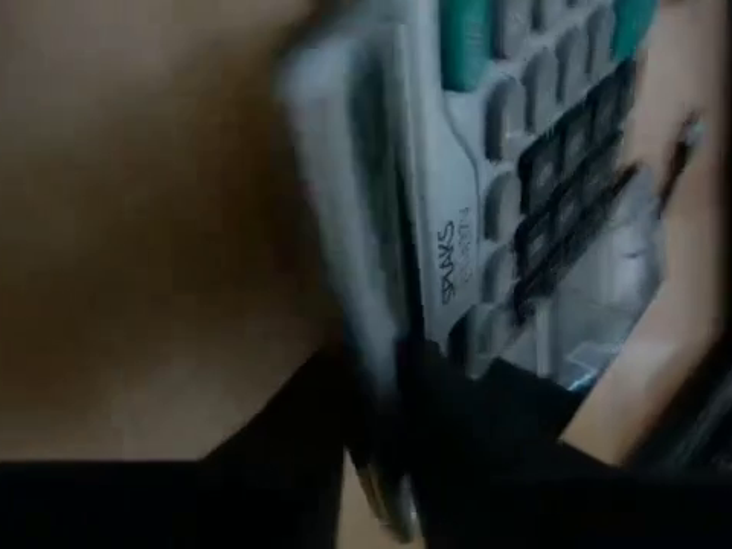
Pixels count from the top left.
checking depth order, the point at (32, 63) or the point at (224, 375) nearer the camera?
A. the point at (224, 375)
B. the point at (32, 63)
B
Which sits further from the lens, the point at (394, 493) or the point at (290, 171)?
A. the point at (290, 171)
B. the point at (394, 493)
A
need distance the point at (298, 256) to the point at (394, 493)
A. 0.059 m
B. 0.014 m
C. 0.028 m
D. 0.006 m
A
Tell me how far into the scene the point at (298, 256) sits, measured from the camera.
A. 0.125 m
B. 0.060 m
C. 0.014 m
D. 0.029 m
A
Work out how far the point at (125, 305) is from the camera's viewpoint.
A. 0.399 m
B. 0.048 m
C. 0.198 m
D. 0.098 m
D
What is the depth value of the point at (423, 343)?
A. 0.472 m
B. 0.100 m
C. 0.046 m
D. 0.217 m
B
